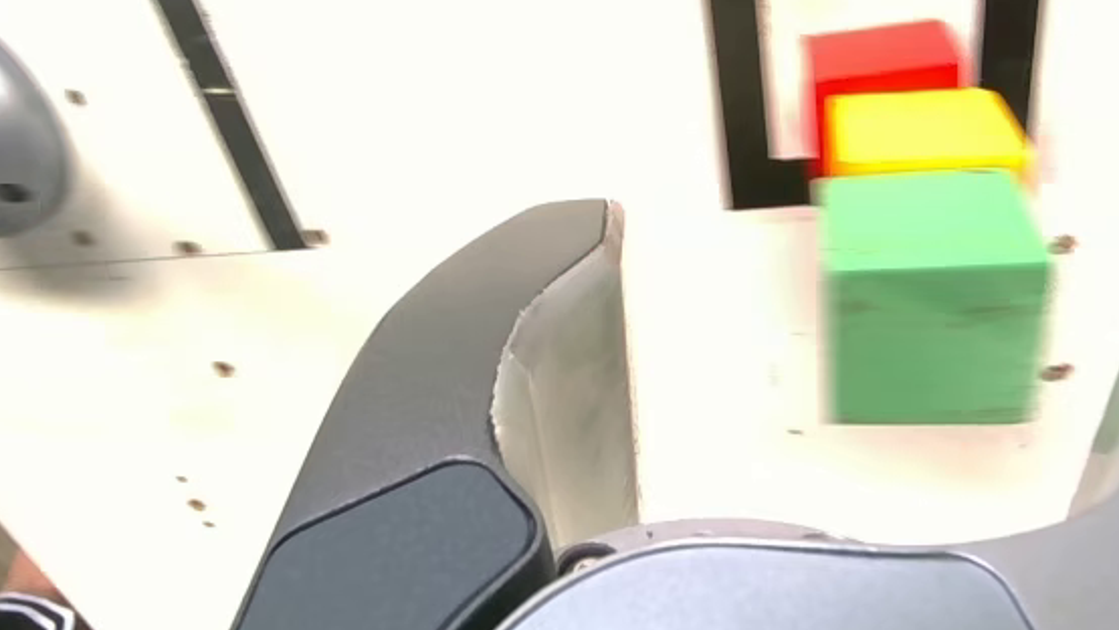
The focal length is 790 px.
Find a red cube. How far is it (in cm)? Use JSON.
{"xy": [907, 57], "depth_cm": 21.0}
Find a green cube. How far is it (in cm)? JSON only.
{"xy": [934, 259], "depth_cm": 14.9}
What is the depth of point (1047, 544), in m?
0.058
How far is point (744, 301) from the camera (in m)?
0.300
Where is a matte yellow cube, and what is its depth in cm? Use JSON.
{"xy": [942, 128], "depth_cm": 18.6}
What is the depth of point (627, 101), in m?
0.264
